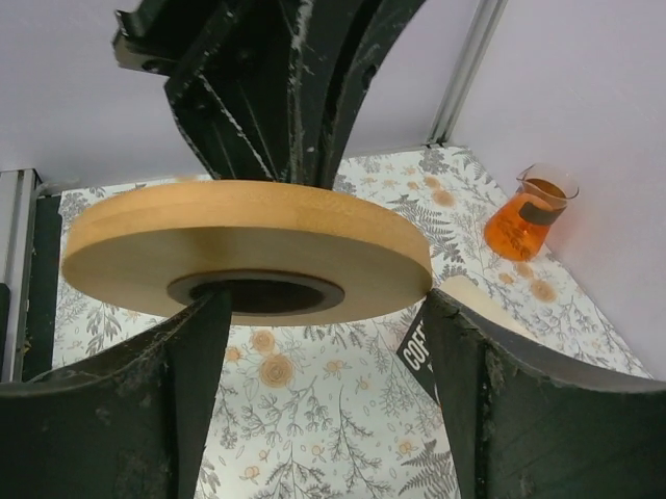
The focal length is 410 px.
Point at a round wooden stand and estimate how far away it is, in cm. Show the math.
Position in the image: (302, 255)
Endpoints: (68, 241), (428, 264)
Size in the image = sqrt((428 - 68)**2 + (264 - 241)**2) = 361 px
Real size ~ 10.1 cm
Distance = focal length * real size / size in the image = 410 * 10.1 / 361 = 11.5 cm
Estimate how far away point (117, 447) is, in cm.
7.1
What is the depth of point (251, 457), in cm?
40.9
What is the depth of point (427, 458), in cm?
43.1
